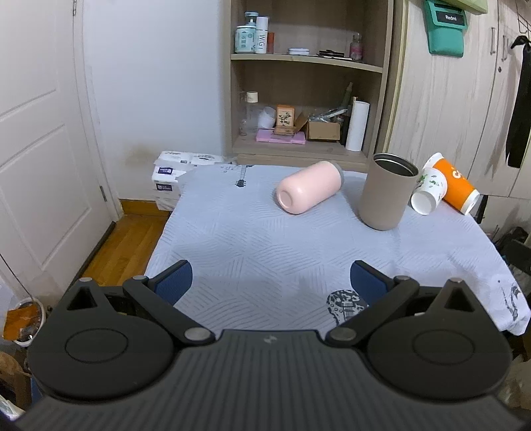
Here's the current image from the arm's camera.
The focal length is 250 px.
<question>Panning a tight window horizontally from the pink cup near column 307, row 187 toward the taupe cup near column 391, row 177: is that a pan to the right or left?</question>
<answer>Right</answer>
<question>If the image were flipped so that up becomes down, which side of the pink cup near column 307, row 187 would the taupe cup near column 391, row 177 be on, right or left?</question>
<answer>Right</answer>
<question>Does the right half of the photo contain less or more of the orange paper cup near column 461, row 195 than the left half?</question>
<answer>More</answer>
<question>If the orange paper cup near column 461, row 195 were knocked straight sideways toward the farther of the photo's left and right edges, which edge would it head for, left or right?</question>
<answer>Left</answer>
